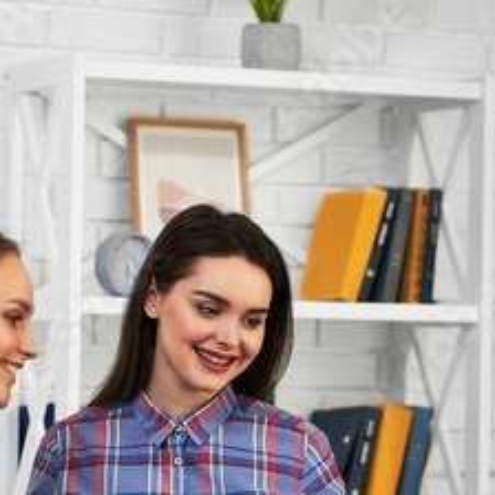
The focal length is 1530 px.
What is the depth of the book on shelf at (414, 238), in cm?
335.9
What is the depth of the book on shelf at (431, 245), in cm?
336.7
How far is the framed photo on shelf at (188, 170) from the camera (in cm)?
334.4
